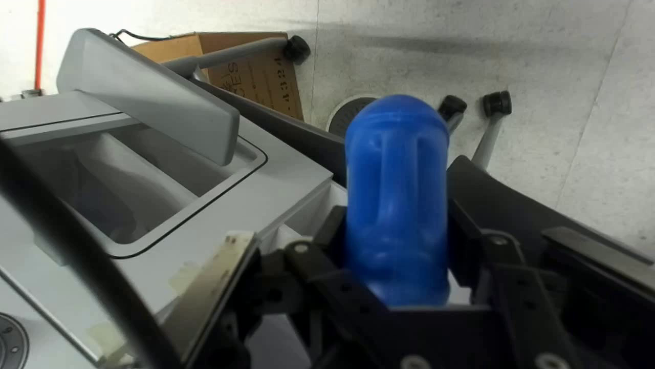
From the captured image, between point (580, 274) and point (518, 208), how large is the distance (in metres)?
0.32

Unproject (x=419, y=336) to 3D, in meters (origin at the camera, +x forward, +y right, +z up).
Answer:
(0.077, 0.019, -0.031)

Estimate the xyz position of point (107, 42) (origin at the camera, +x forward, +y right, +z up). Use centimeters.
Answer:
(33.6, -19.5, 12.7)

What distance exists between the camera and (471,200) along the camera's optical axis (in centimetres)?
43.0

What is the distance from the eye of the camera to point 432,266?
13.7cm

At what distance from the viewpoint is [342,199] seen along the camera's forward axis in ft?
1.47

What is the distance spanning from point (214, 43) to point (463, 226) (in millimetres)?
704

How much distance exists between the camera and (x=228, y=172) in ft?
1.31

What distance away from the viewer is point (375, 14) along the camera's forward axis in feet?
2.84

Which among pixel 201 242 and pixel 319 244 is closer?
pixel 319 244

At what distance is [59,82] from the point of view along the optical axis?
15.78 inches

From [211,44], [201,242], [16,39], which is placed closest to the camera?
[201,242]

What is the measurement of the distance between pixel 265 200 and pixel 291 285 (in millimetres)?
256

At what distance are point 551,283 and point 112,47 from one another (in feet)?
1.21

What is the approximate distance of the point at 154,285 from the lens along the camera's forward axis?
0.25 m

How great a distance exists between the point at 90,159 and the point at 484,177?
16.83 inches

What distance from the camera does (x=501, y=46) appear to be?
2.570ft

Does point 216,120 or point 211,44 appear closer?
point 216,120

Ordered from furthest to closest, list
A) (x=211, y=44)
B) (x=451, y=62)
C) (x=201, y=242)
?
(x=451, y=62), (x=211, y=44), (x=201, y=242)

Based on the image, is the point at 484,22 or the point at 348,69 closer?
the point at 484,22

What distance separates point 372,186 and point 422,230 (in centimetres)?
2.5

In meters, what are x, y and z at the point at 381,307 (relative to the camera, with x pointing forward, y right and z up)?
(0.088, 0.013, -0.029)

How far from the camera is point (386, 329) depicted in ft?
0.26
